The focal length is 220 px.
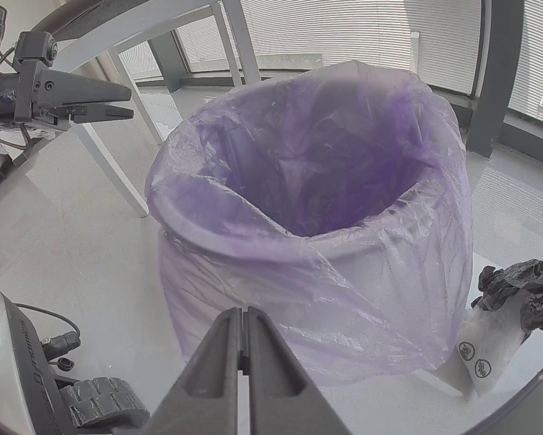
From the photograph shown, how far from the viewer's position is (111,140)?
0.924 metres

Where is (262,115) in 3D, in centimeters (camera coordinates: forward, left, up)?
(23.7, 0.8, 11.3)

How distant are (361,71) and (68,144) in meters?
1.756

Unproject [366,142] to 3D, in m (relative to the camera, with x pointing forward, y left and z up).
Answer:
(0.181, -0.083, 0.062)

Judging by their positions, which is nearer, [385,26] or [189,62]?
[385,26]

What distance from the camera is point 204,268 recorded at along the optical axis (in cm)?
9.7

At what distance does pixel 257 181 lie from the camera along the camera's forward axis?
0.852 feet

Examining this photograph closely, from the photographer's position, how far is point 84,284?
14.95 inches

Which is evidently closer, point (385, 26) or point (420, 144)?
point (420, 144)

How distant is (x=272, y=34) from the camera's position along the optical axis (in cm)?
68.8

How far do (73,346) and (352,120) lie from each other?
1.440 feet

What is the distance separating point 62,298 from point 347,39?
3.376ft

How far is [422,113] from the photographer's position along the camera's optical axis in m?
0.118

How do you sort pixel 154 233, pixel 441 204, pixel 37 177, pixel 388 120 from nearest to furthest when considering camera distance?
1. pixel 441 204
2. pixel 388 120
3. pixel 154 233
4. pixel 37 177

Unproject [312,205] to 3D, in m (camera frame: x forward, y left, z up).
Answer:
(0.245, -0.045, 0.013)

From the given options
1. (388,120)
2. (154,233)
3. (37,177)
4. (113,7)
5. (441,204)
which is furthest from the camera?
(37,177)

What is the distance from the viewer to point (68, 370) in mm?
231

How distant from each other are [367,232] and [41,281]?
0.720m

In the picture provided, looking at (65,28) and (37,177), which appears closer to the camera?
(65,28)

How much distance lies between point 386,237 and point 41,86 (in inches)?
9.15

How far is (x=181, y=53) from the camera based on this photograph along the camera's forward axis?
41.40 inches

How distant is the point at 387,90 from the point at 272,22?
799 mm

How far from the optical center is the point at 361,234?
0.304 feet
